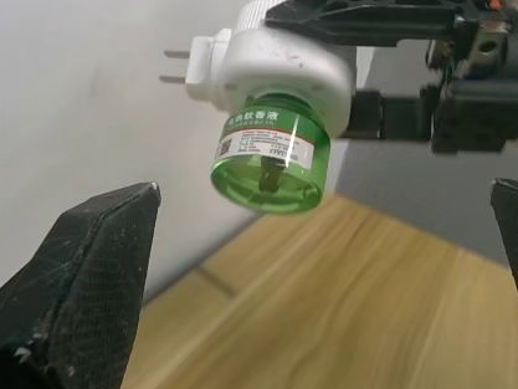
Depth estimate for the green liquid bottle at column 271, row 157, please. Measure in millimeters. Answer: about 155mm
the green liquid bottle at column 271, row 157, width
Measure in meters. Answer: about 0.037m
